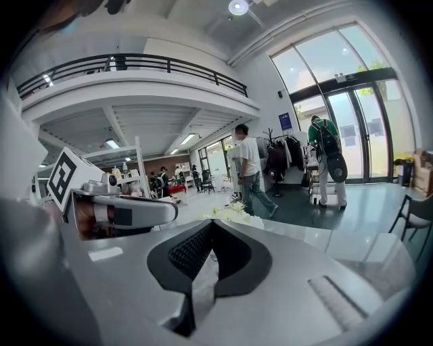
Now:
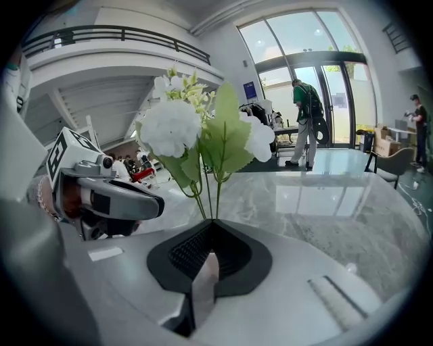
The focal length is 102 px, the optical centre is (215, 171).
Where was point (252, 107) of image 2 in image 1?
[287, 138]
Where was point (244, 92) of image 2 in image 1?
[279, 123]
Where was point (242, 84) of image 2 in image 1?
[277, 115]
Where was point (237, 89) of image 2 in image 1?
[272, 121]
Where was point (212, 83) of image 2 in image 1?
[248, 114]
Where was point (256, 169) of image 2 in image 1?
[287, 204]
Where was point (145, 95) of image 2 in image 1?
[188, 122]
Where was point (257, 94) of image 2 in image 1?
[292, 126]
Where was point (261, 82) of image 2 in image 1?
[296, 113]
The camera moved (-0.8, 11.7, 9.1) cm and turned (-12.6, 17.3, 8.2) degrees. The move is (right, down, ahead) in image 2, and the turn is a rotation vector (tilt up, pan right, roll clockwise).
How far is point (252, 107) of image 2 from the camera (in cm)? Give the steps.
Match in image 1: (287, 138)
Lens distortion: too large to triangulate
Depth ≈ 234.2 cm
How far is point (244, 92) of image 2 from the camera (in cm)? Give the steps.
Match in image 1: (279, 123)
Lens distortion: too large to triangulate
Depth ≈ 244.3 cm
